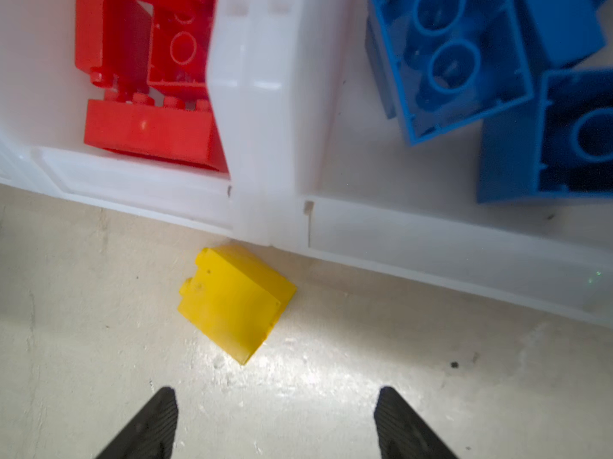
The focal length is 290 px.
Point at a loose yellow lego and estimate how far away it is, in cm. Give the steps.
Position in the image: (234, 302)
Opposite edges: (195, 272), (273, 328)
Size in the image = √((273 - 195)² + (328 - 272)²) = 96 px
True size ≈ 4.0 cm
Distance from the camera = focal length × true size / size in the image = 290 × 4.0 / 96 = 12.1 cm
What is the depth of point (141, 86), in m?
0.149
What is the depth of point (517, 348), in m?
0.124
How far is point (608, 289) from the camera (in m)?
0.081
